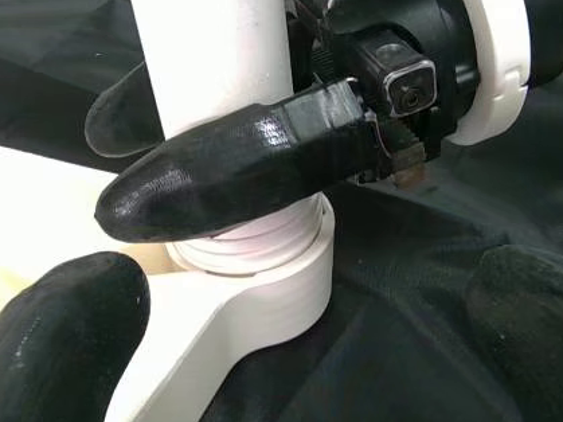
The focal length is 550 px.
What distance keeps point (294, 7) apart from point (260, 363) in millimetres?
118

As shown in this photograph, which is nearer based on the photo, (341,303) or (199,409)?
(199,409)

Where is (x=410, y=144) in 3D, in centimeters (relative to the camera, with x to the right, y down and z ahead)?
(2.9, -1.5, 12.8)

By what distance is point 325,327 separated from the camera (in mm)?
202

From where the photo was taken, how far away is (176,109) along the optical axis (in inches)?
5.59

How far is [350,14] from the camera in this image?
0.128m

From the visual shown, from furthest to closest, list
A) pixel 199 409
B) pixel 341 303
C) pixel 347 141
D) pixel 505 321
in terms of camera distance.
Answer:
pixel 341 303 > pixel 199 409 > pixel 347 141 > pixel 505 321

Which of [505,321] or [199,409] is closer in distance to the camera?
[505,321]

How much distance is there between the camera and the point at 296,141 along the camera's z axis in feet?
0.393

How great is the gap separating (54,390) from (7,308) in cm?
1.5

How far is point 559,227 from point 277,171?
0.150m

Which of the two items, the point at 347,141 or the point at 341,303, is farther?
the point at 341,303

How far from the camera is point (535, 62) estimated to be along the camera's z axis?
0.148m

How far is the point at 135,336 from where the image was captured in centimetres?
9.0

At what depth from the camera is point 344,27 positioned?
0.421 feet

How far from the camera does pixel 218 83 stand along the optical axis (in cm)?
13.4

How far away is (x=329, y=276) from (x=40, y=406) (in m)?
0.135

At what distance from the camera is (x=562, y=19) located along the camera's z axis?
144mm

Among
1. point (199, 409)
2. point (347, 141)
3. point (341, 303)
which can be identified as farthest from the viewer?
point (341, 303)

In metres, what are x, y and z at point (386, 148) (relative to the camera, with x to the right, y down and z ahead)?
(0.024, -0.014, 0.128)

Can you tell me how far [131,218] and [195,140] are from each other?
0.023 meters

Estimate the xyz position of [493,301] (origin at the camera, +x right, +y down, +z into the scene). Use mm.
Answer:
(35, 15, 92)

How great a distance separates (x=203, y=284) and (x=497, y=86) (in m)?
0.097
